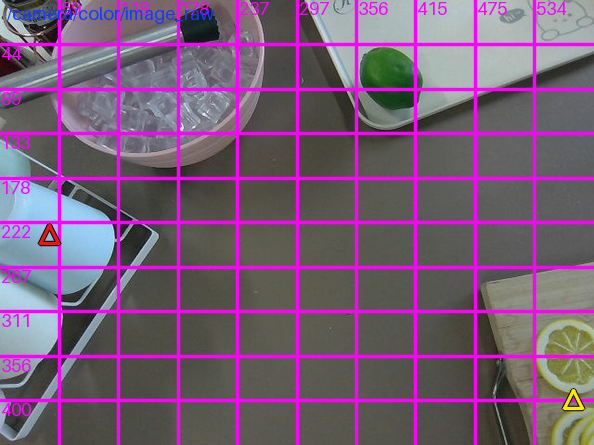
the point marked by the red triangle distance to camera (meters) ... 0.298
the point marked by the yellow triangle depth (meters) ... 0.345
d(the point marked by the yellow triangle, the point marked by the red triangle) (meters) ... 0.418
